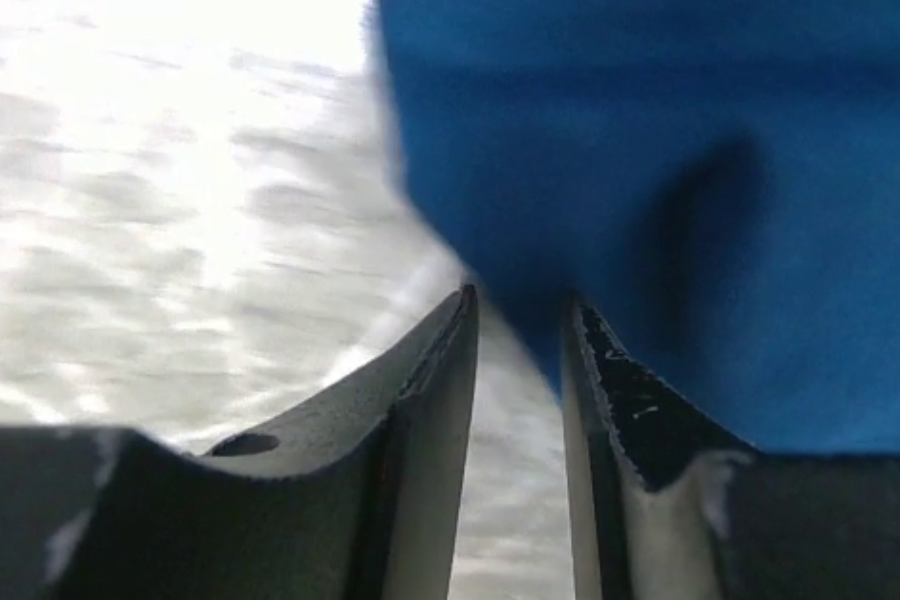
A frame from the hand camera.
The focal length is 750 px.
Relative to the gripper, the blue t-shirt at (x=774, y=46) is on the right.
Seen from the camera, the blue t-shirt lies at a depth of 12.6 centimetres.
